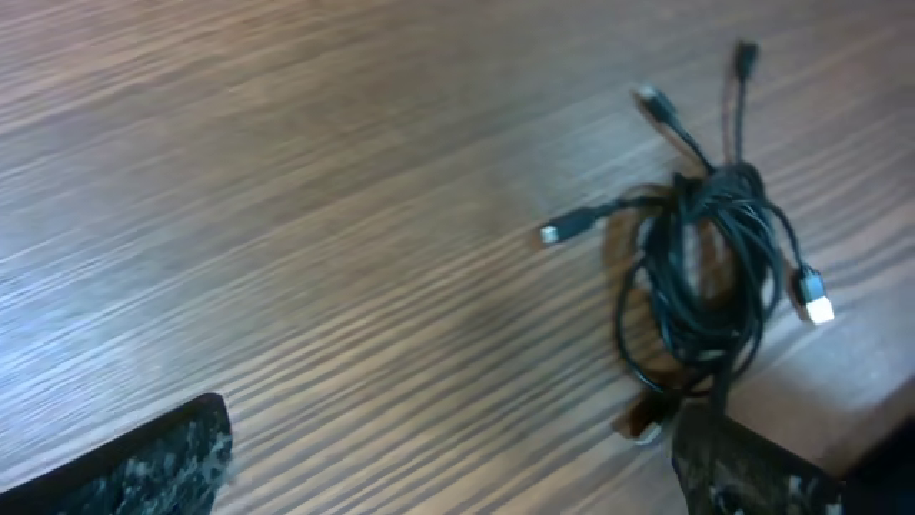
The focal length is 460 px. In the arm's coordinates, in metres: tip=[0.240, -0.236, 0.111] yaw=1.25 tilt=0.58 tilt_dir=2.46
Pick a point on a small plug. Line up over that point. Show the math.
Small plug: pixel (808, 279)
Spot straight below the gripper: (394, 351)
Error right in the picture ≈ 0.252 m
Error up in the picture ≈ 0.038 m
Picture right, in the arm's axes = (cos(yaw), sin(yaw)) = (cos(1.25), sin(1.25)) = (0.315, 0.949)
Picture up, in the arm's axes = (-sin(yaw), cos(yaw)) = (-0.949, 0.315)
Move = error right · picture right + error up · picture up = 0.252 · (0.315, 0.949) + 0.038 · (-0.949, 0.315) = (0.043, 0.251) m
Goal = tip + move = (0.240, -0.236) + (0.043, 0.251) = (0.283, 0.015) m
Distance to move = √(0.043² + 0.251²) = 0.255 m
Lined up before moving (within 0.02 m)? 0.255 ≥ 0.02, so no
